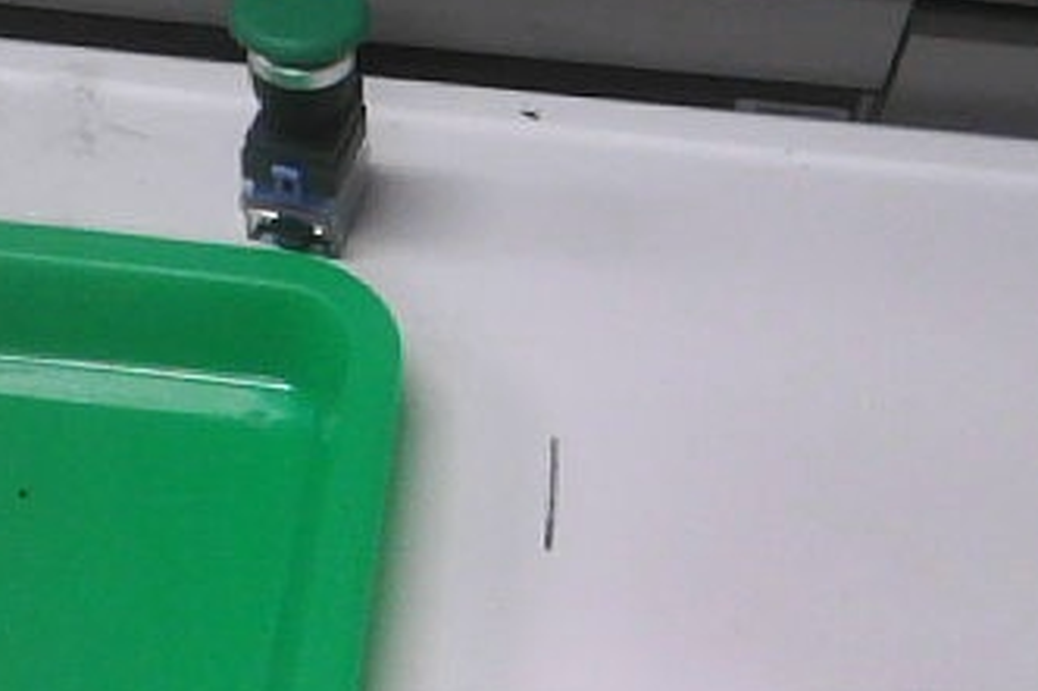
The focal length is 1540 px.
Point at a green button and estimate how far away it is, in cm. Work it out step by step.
Pixel: (301, 17)
Opposite edges: (232, 17), (367, 17)
Size in pixels = 367 - 232 = 135 px
True size: about 3.6 cm
Depth = focal length * true size / size in pixels = 1540 * 3.6 / 135 = 41.1 cm
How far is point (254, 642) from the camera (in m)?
0.378
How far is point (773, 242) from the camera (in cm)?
47.9
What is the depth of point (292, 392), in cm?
42.6
